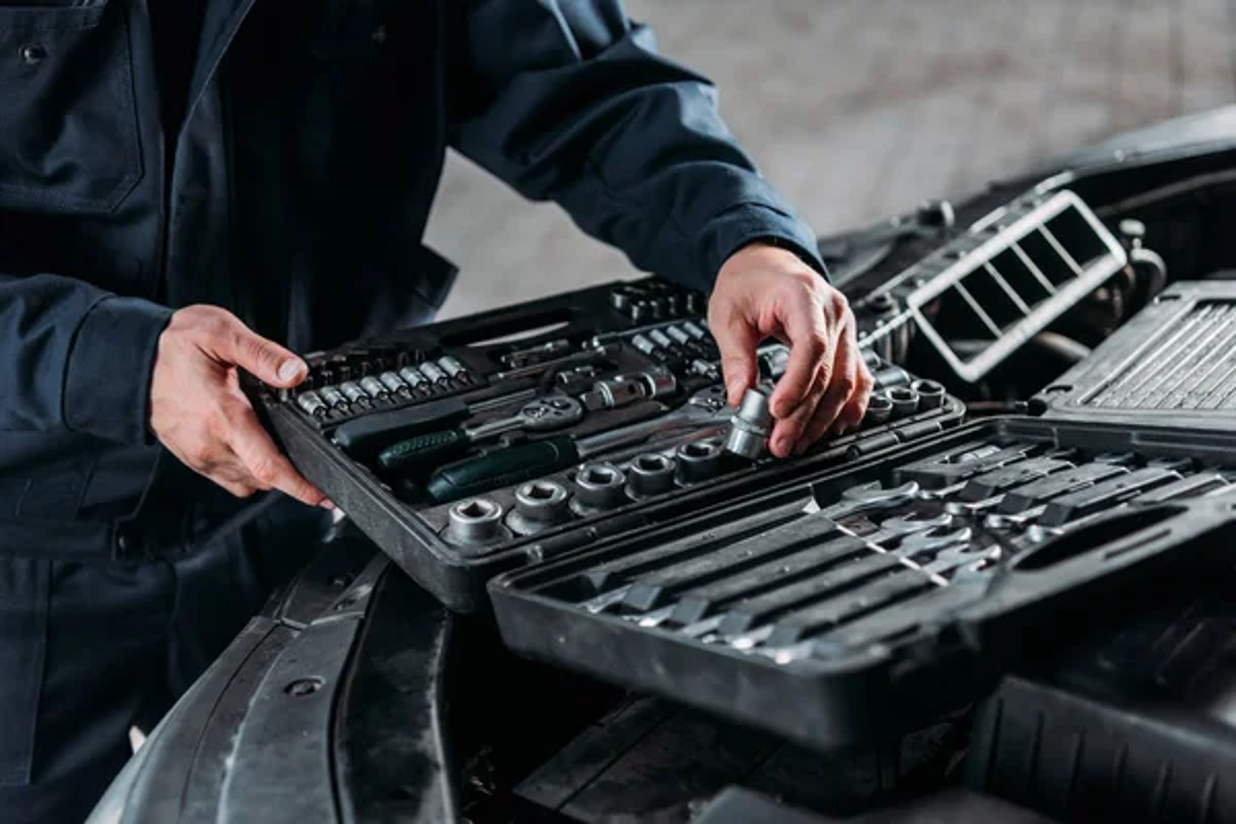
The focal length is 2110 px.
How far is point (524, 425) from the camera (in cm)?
116.2
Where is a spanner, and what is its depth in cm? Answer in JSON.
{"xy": [746, 548], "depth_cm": 101.3}
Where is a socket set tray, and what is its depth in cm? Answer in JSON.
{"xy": [551, 433], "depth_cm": 116.3}
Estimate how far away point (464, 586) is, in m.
1.024
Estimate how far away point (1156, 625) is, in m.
0.962
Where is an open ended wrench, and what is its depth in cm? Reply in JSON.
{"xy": [812, 509], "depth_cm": 108.1}
